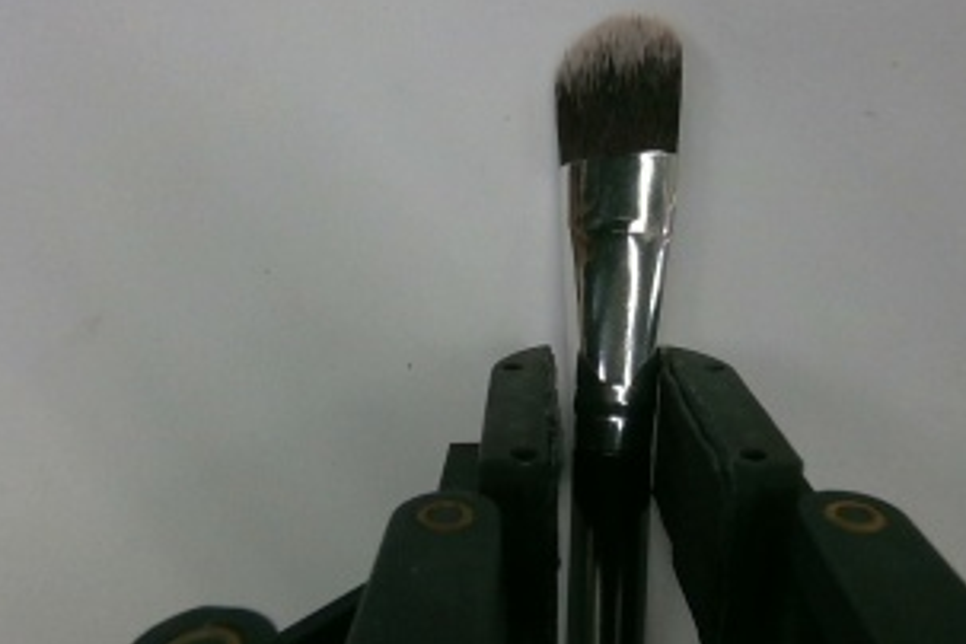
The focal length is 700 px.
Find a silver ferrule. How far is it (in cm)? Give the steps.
Position in the image: (616, 186)
Edges: (620, 157), (620, 451)
Apparent span = 451 - 157 = 294 px
Real span ≈ 3.7 cm
Distance = focal length * real span / apparent span = 700 * 3.7 / 294 = 8.8 cm
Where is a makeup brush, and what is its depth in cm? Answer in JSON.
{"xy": [616, 90], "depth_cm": 8.6}
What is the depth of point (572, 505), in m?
0.089
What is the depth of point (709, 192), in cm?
11.4
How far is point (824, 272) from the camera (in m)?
0.113
